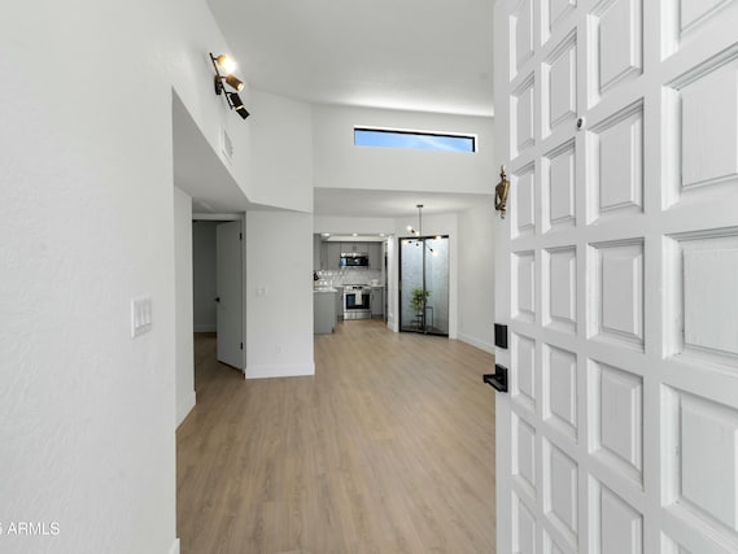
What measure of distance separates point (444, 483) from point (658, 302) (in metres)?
2.24

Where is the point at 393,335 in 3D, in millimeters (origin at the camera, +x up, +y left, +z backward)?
(-1254, -539, -8455)

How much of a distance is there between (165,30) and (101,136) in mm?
934

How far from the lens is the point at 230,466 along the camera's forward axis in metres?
2.82

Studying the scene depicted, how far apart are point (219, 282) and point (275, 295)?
1099 millimetres

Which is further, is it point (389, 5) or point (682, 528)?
point (389, 5)

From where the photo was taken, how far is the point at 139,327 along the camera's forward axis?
139 cm

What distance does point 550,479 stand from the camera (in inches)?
40.8

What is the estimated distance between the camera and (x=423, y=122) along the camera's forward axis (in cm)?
526

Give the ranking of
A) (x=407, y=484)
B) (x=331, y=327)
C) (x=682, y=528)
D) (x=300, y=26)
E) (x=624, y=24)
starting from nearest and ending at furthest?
(x=682, y=528), (x=624, y=24), (x=407, y=484), (x=300, y=26), (x=331, y=327)

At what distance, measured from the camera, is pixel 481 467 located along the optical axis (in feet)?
8.94

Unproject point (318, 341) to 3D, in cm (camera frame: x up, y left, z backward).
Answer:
(-127, 98, -779)

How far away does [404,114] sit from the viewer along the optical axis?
521 cm

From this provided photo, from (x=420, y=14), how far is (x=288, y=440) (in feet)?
11.5

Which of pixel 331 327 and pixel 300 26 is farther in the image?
pixel 331 327

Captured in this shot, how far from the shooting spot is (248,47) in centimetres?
348

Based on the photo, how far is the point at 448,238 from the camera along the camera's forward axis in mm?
7991

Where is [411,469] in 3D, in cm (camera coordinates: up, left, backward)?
(-133, -30, -274)

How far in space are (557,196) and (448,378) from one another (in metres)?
4.39

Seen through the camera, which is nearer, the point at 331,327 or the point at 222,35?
the point at 222,35

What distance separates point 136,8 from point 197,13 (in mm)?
1249

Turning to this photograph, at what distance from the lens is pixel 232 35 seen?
128 inches

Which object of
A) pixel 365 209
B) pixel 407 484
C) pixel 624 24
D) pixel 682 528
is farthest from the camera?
pixel 365 209
